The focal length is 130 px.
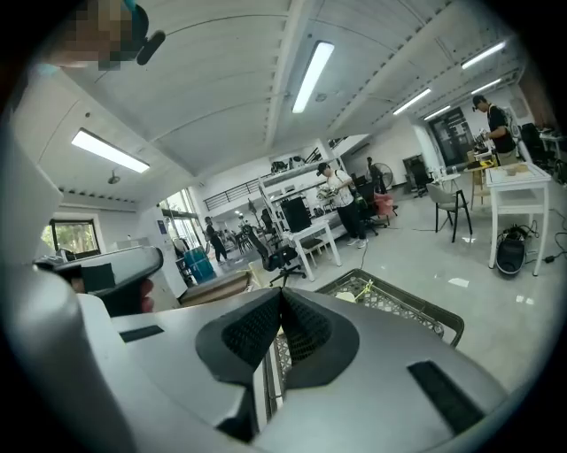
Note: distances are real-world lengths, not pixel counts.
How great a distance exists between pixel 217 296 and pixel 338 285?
2571 mm

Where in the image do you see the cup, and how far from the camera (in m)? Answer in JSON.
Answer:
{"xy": [346, 295], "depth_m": 0.465}

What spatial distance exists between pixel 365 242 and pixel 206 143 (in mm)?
3542

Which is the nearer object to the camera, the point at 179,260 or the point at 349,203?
the point at 349,203

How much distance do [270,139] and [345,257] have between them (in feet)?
9.413

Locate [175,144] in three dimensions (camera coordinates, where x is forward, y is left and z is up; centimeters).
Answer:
(169.6, 182.3, 134.6)

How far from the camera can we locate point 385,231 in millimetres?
2314

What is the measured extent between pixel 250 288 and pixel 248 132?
3096mm

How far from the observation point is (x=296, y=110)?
67.70 inches

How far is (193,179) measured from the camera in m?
2.727

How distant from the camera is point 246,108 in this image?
5.632ft

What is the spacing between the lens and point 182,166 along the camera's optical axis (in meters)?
2.082

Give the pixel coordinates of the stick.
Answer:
(369, 285)

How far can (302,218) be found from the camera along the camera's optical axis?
199.8 centimetres

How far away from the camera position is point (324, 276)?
6.219 feet

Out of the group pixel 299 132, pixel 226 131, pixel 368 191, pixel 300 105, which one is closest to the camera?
pixel 300 105

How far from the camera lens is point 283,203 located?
6.356 feet

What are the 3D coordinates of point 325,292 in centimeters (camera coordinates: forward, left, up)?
(68.3, -23.4, -38.3)

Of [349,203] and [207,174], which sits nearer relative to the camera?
[349,203]
